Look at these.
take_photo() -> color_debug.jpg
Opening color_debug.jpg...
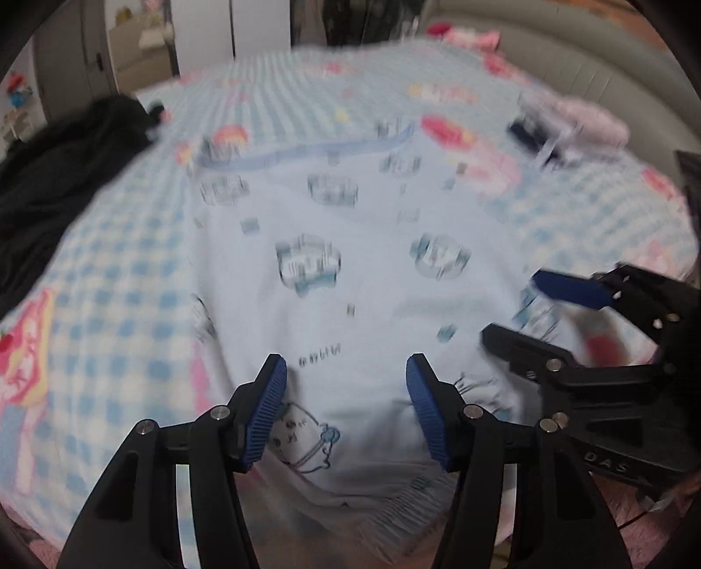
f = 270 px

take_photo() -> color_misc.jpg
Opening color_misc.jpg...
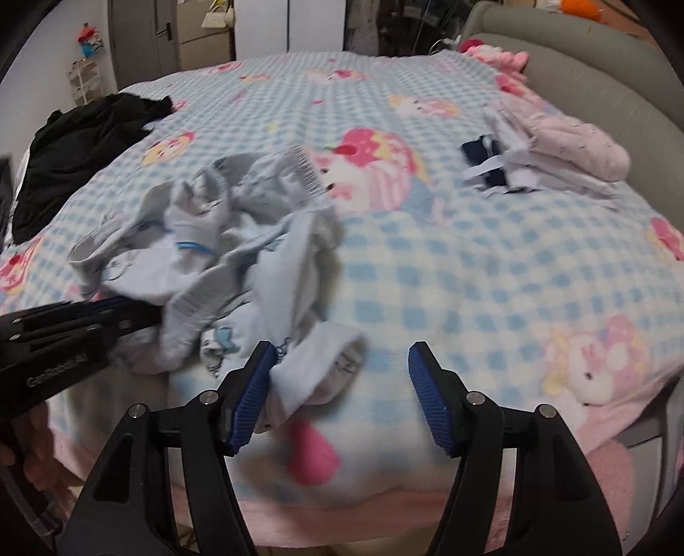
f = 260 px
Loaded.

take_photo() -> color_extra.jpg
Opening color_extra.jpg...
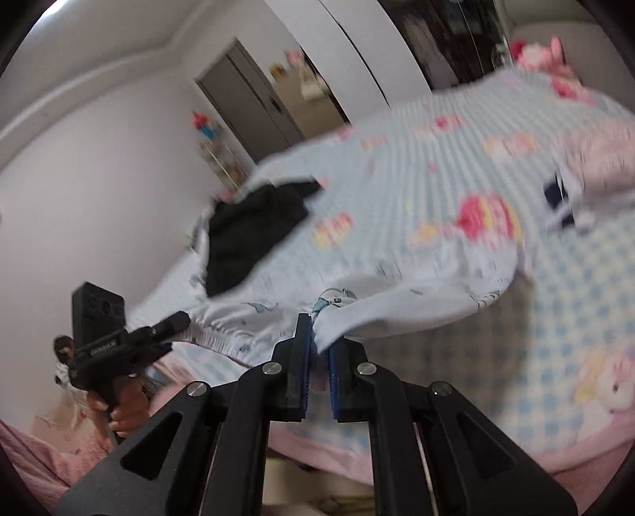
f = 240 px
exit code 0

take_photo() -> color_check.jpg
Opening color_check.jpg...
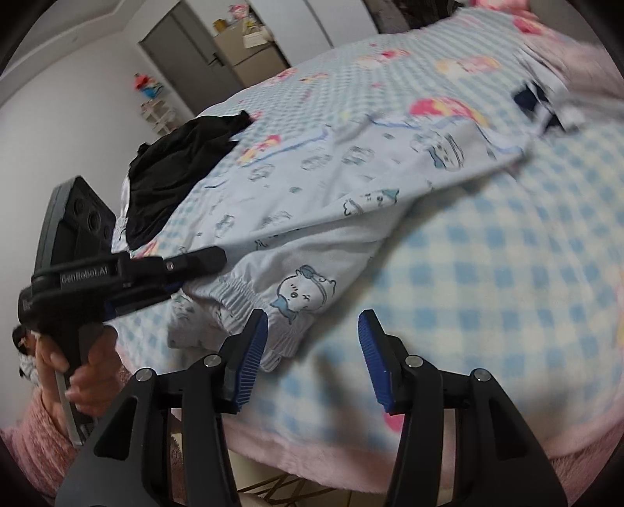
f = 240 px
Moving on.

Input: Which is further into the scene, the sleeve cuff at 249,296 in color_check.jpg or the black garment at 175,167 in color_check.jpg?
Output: the black garment
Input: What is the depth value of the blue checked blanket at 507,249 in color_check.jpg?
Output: 11.7 centimetres
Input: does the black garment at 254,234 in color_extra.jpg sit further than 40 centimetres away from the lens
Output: yep
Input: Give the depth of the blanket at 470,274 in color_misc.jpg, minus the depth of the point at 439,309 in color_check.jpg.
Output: 6.1 centimetres
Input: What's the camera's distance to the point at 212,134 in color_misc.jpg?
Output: 34.7 centimetres
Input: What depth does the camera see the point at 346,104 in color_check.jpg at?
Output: 38.8 centimetres
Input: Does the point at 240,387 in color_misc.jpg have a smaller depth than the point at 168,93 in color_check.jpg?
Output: yep
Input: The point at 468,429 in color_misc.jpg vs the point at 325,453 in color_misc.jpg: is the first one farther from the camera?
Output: nope
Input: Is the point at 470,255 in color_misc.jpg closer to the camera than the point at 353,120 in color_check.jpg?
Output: yep
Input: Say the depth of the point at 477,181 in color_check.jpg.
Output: 15.6 centimetres
